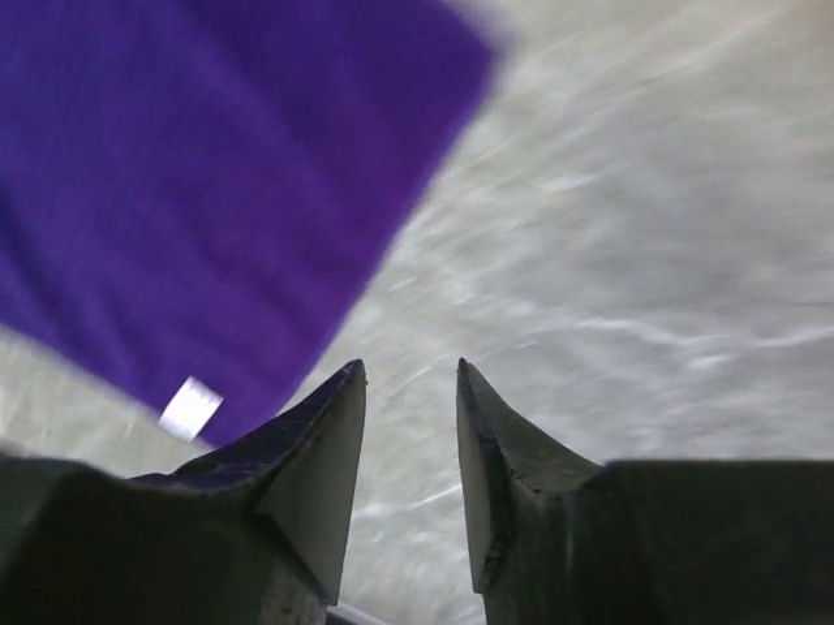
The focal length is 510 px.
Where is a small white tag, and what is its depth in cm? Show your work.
Location: (196, 402)
Edges: (174, 398), (206, 422)
Size in the image = sqrt((206 - 174)^2 + (422 - 398)^2) = 40 px
Real size: about 2.4 cm
Depth = focal length * real size / size in the image = 510 * 2.4 / 40 = 30.6 cm
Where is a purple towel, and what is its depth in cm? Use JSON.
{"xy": [218, 162], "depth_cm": 23.5}
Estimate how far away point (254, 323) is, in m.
0.278
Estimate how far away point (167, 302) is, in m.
0.277
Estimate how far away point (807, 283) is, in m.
0.236
